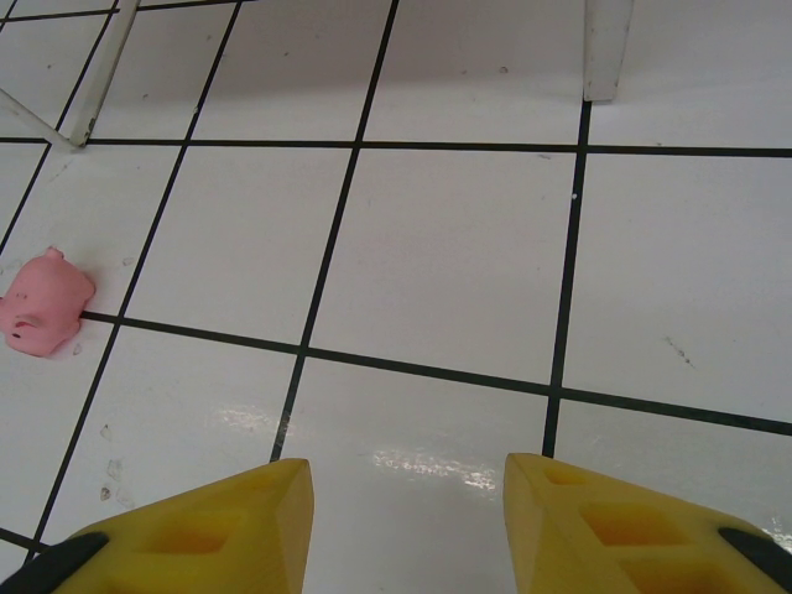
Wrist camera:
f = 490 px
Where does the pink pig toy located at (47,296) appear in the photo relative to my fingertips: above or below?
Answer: above
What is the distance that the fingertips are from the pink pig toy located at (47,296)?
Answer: around 20.8 centimetres
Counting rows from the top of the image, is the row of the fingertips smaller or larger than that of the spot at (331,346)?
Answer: larger
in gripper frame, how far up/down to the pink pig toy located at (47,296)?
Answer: 2.4 centimetres down
